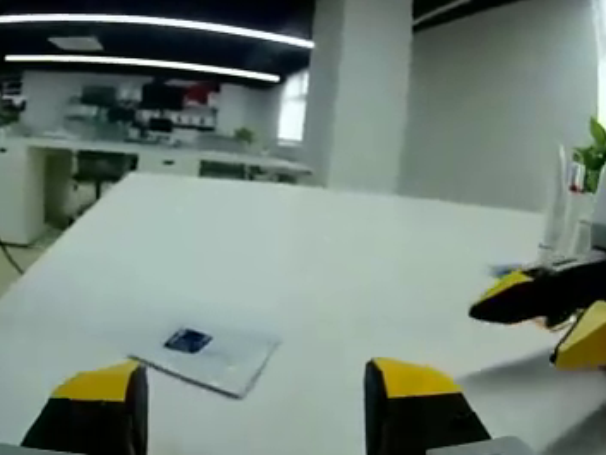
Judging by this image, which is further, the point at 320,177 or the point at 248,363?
the point at 320,177

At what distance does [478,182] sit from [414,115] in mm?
1248

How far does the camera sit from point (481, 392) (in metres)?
0.17

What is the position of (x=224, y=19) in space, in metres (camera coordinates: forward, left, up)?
(3.990, 0.935, 2.626)

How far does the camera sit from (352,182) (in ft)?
9.62

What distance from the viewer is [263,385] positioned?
0.17m

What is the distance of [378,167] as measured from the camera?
297.5 cm

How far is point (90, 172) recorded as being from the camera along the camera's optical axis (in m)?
2.79

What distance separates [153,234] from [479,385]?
0.34 meters

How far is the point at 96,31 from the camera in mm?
3869

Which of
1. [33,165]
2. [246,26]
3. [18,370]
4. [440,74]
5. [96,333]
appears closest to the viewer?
[18,370]

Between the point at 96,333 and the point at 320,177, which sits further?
the point at 320,177

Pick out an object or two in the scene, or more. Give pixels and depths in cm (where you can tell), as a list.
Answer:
- small green plant (605,148)
- white bench (371,265): 39.2 cm
- small flat card (208,356): 17.9 cm

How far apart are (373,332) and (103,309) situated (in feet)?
0.58

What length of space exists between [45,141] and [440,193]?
349.8cm

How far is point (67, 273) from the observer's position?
234 mm

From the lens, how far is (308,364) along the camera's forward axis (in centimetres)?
19.0

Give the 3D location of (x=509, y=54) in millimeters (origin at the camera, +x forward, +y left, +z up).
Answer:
(2607, -1906, 1469)
